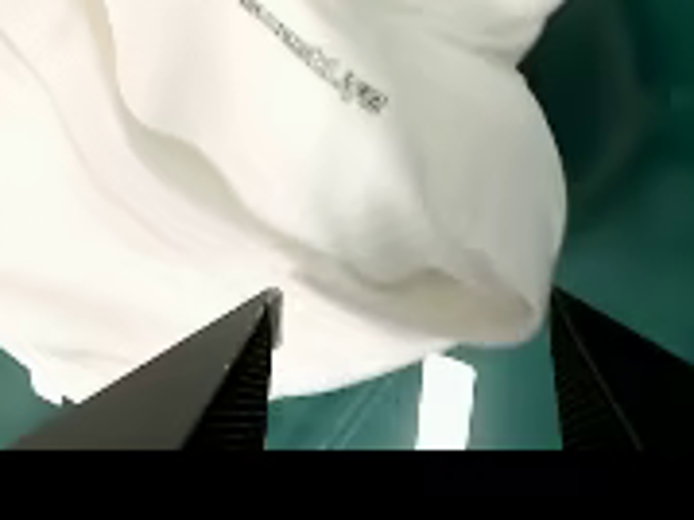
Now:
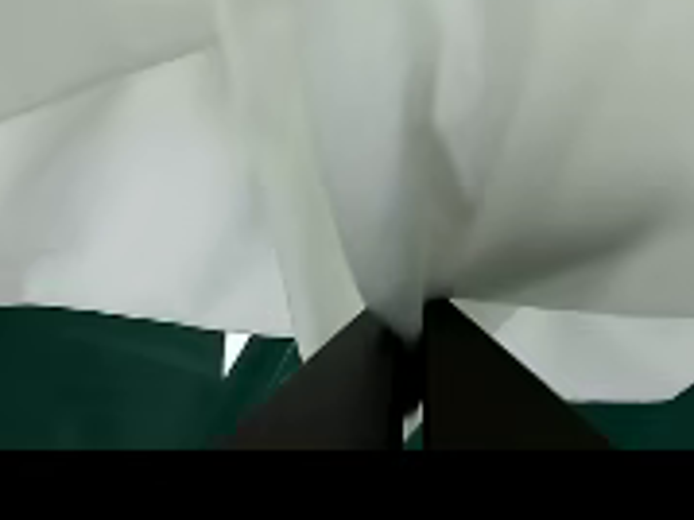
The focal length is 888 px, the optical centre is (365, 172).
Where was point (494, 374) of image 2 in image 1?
on the gripper
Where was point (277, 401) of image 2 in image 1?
on the gripper
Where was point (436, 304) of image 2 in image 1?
on the gripper
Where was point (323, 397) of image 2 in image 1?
on the gripper
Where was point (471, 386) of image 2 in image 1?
on the gripper
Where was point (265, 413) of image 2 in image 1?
on the gripper
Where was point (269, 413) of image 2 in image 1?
on the gripper
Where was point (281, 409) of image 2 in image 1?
on the gripper
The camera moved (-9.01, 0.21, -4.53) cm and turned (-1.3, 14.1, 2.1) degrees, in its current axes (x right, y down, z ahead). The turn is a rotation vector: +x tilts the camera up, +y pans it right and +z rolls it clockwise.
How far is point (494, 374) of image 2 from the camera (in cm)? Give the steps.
Match in image 1: it moves with the camera, so can't triangulate
Depth by eye ≈ 12.4 cm
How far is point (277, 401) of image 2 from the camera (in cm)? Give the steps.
Match in image 1: it moves with the camera, so can't triangulate
Depth by eye ≈ 11.6 cm
